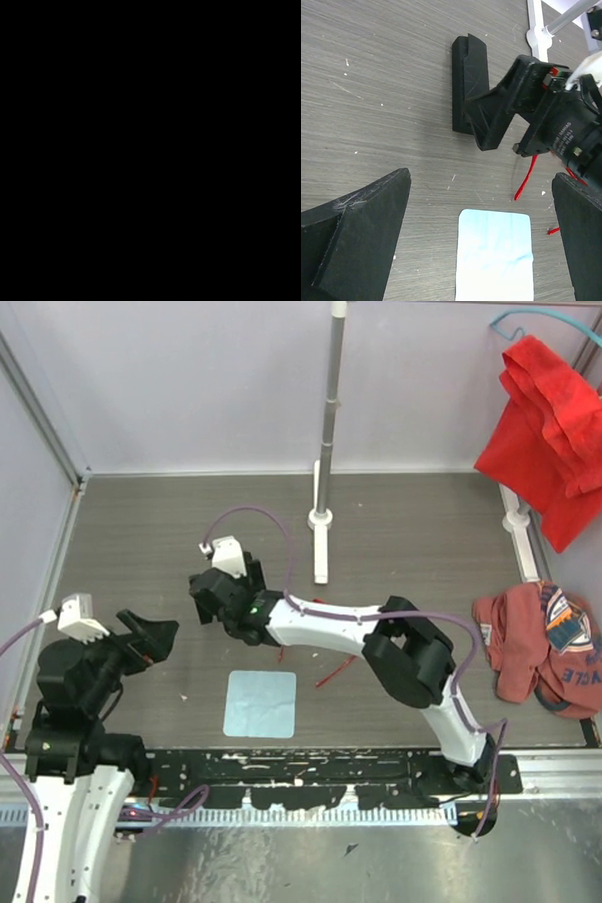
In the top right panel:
- Estimate the distance between the fingertips and the case seen at <468, 81>. Answer in inches. Leave out the unit.
= 10.2
